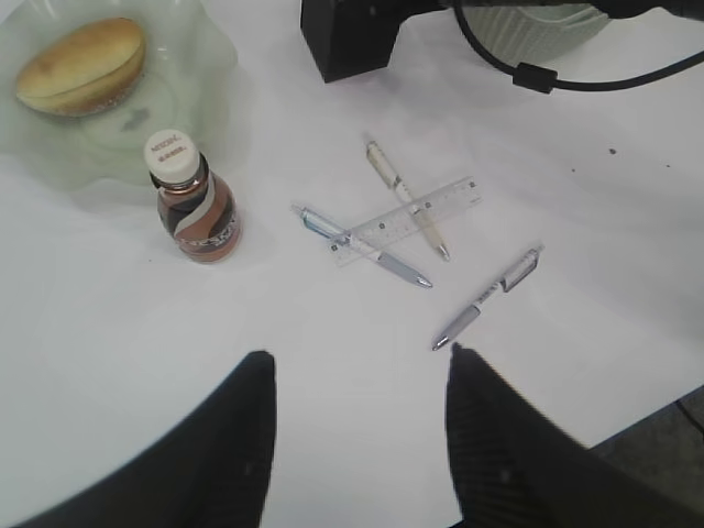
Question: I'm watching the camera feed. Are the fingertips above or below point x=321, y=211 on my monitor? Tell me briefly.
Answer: In the 2D image, the fingertips are below point x=321, y=211.

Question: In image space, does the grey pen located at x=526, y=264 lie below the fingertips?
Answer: No.

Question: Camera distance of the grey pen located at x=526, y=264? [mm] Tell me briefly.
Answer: Estimated at 508 millimetres.

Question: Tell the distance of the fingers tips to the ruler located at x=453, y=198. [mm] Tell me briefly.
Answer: Roughly 426 millimetres.

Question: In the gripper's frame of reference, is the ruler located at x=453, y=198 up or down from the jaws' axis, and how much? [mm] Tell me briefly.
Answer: You'd move 74 millimetres down.

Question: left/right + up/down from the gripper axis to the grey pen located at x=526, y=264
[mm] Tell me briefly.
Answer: The gripper should go 158 millimetres right and 127 millimetres down.

